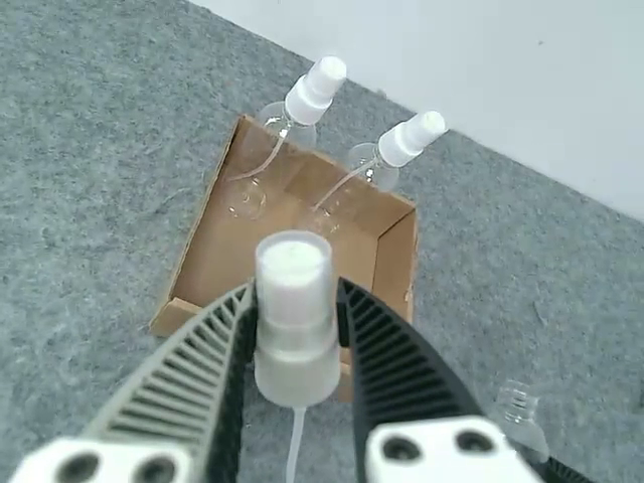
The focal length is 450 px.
Is the spot at <628, 202> set back farther from the camera than the spot at <451, 72>? (Y/N)
Answer: Y.
Is the spot at <547, 90> set back farther from the camera than the spot at <205, 19>? (Y/N)
Answer: Y.
